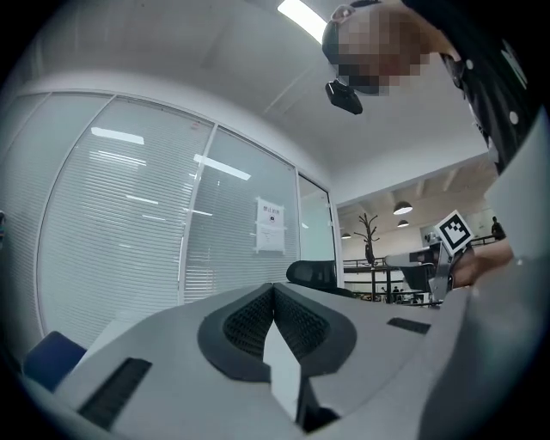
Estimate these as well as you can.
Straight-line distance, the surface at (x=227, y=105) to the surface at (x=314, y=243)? Roughly 1.95 m.
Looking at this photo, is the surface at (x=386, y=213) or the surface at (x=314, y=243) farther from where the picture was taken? The surface at (x=386, y=213).
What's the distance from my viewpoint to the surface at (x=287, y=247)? Roughly 1.23 m.
